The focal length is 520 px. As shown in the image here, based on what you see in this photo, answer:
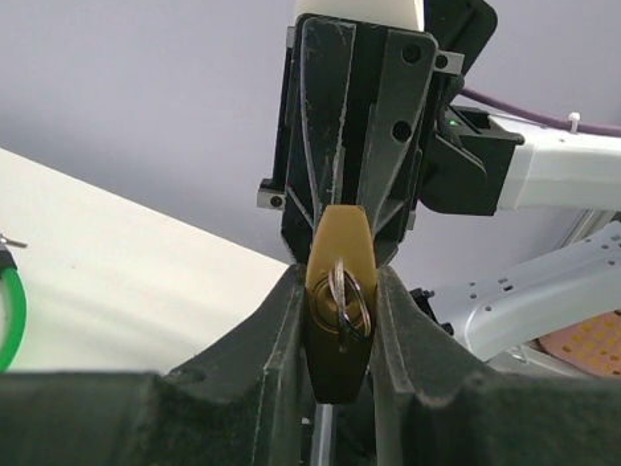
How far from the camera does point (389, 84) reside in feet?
0.676

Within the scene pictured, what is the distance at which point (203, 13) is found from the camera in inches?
25.28

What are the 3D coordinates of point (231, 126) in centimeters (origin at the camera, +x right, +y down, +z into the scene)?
(-10.6, -14.4, 70.1)

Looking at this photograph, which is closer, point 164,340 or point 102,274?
point 164,340

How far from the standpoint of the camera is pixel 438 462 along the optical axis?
52mm

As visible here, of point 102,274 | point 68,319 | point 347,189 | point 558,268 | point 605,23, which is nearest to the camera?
point 347,189

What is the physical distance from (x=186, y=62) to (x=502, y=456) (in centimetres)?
70.0

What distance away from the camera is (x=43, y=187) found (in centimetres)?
64.4

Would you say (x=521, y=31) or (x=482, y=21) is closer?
(x=482, y=21)

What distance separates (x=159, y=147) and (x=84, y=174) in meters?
0.118

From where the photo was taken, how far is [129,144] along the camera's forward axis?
0.722m

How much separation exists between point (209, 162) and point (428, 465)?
0.697 m

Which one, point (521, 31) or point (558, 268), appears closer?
point (558, 268)

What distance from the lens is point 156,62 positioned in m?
0.673

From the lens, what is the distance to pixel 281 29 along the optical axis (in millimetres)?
643

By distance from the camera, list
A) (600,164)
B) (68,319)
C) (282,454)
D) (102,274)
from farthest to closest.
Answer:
(102,274)
(68,319)
(600,164)
(282,454)

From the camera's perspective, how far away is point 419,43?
20.5 centimetres

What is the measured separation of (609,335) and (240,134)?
0.623 m

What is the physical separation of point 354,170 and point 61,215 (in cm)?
50.7

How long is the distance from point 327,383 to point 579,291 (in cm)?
35.2

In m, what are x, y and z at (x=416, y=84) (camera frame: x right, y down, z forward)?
(0.043, -0.061, 0.206)

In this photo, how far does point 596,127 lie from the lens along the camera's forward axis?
1.167ft

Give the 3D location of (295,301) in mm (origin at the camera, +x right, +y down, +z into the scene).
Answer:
(-3, 15, 114)
